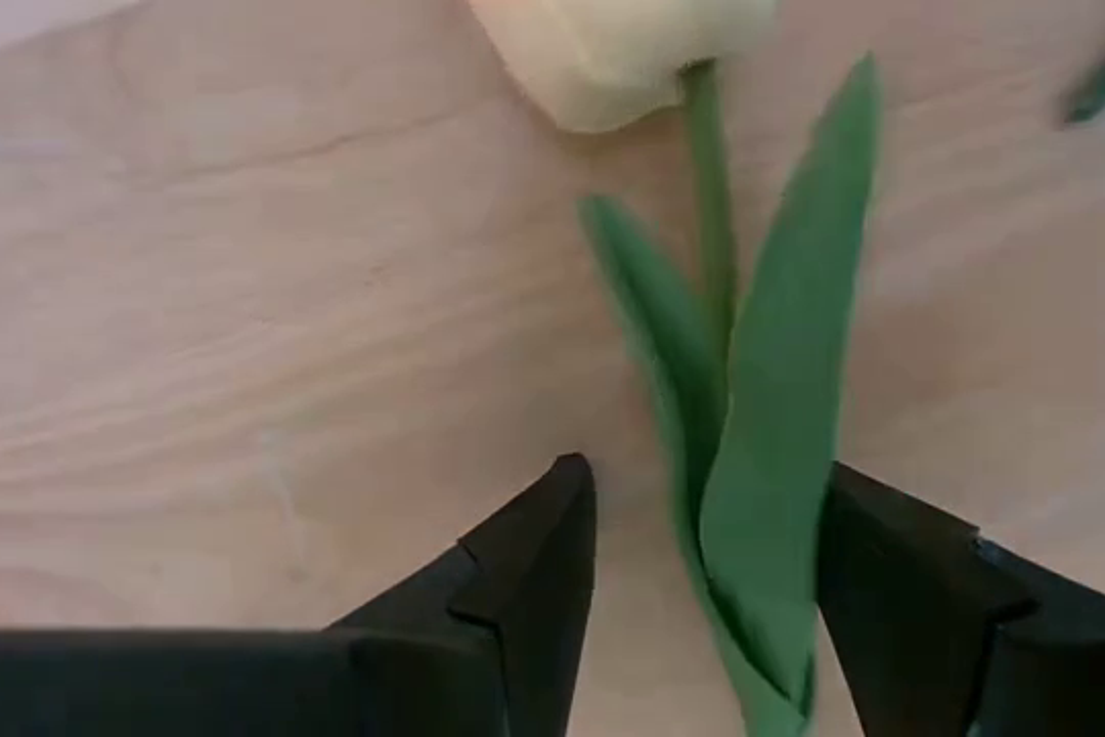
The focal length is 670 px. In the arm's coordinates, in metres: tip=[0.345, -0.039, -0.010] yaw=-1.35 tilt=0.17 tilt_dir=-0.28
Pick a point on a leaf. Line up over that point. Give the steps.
Leaf: at (797, 617)
Going straight down, the gripper lands at: (688, 490)
Error right in the image ~ 0.015 m
Error up in the image ~ -0.019 m
Image right, in the arm's axes = (cos(yaw), sin(yaw)) = (cos(-1.35), sin(-1.35)) = (0.219, -0.976)
Image up, in the arm's axes = (-sin(yaw), cos(yaw)) = (0.976, 0.219)
Move = error right * image right + error up * image up = 0.015 * (0.219, -0.976) + (-0.019) * (0.976, 0.219) = (-0.015, -0.019) m
Target = tip + move = (0.345, -0.039) + (-0.015, -0.019) = (0.330, -0.058) m
Length of the move = sqrt((-0.015)**2 + (-0.019)**2) = 0.024 m
Lined up to begin with (within 0.02 m)? 0.024 >= 0.02, so no
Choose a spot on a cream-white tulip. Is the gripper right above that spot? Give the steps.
Cream-white tulip: at (612, 52)
Going straight down, the gripper lands at: (688, 490)
Error right in the image ~ -0.013 m
Error up in the image ~ 0.064 m
Image right, in the arm's axes = (cos(yaw), sin(yaw)) = (cos(-1.35), sin(-1.35)) = (0.219, -0.976)
Image up, in the arm's axes = (-sin(yaw), cos(yaw)) = (0.976, 0.219)
Move = error right * image right + error up * image up = -0.013 * (0.219, -0.976) + 0.064 * (0.976, 0.219) = (0.060, 0.027) m
Target = tip + move = (0.345, -0.039) + (0.060, 0.027) = (0.405, -0.012) m
Length of the move = sqrt(0.060**2 + 0.027**2) = 0.066 m
Lined up (within 0.02 m)? 0.066 >= 0.02, so no
